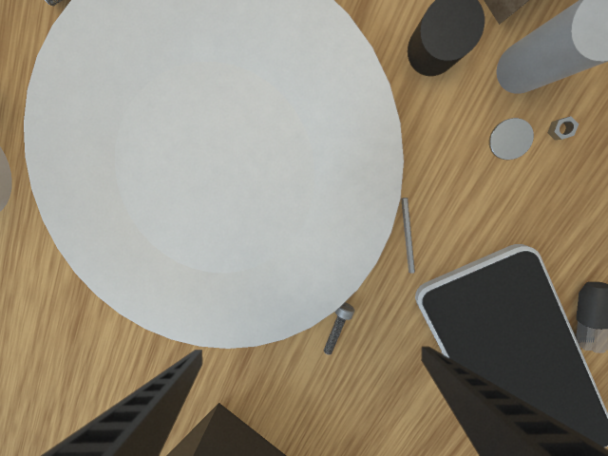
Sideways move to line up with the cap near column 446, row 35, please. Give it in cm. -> 5.8 cm right, approximately.
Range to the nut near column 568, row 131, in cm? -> About 14.2 cm.
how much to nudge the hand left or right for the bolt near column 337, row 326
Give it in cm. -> Close to 1.8 cm right.
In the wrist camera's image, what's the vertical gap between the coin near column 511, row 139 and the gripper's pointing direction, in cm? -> Nudge it 9.1 cm up.
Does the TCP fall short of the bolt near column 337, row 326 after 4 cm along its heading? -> Yes
